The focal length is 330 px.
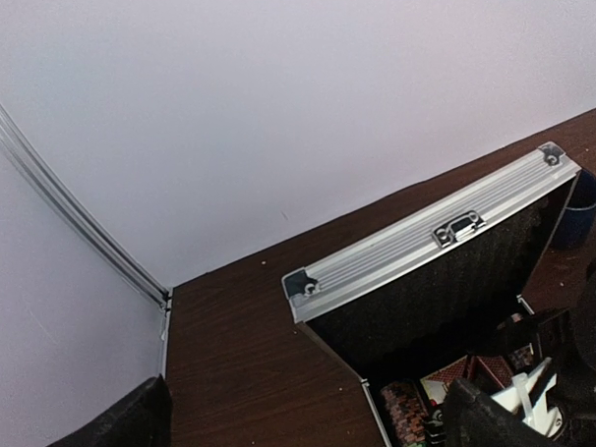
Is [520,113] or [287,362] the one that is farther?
[520,113]

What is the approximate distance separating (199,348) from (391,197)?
409mm

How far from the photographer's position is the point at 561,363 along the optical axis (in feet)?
0.51

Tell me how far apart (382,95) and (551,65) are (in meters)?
0.36

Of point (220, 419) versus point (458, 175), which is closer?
point (220, 419)

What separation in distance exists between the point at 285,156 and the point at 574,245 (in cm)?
44.2

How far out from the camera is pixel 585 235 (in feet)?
1.07

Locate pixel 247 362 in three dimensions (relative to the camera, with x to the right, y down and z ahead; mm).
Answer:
(-72, 195, 436)

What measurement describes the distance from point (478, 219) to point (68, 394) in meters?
0.50

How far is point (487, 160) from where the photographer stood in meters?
0.53

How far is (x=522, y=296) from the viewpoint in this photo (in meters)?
0.34

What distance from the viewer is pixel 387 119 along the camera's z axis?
0.48 metres

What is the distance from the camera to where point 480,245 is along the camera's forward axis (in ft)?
0.69

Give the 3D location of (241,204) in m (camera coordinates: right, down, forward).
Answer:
(-0.094, -0.031, 0.544)

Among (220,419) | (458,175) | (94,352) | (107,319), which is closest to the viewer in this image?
(220,419)

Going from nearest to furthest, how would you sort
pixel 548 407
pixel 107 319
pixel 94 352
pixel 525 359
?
pixel 548 407 → pixel 525 359 → pixel 94 352 → pixel 107 319

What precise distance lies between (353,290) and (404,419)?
0.20m

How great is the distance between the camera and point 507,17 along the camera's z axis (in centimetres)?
38.7

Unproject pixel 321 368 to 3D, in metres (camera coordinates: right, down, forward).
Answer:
(0.029, 0.183, 0.390)

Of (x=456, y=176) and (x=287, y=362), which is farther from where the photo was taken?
(x=456, y=176)

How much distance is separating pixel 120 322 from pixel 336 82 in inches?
20.68

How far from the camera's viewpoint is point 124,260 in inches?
22.07

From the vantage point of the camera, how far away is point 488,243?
0.21 metres
